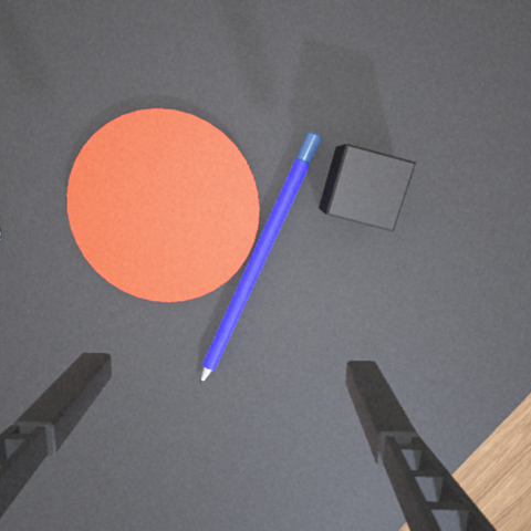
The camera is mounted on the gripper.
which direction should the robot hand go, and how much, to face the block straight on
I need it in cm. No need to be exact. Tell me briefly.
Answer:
5 cm right and 6 cm up, then it's aligned.
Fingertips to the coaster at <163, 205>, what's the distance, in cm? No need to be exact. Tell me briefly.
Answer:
About 9 cm straight-line.
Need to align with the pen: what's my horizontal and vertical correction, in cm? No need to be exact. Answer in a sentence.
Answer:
Shift 1 cm right and 3 cm up.
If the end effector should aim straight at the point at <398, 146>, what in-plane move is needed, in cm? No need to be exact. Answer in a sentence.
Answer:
Go 8 cm right and 8 cm up.
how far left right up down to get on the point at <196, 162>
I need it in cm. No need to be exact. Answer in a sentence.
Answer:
Slide 2 cm left and 7 cm up.
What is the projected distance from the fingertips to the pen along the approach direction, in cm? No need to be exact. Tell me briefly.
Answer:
About 6 cm.
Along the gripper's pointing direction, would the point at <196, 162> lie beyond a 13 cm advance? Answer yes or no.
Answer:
no
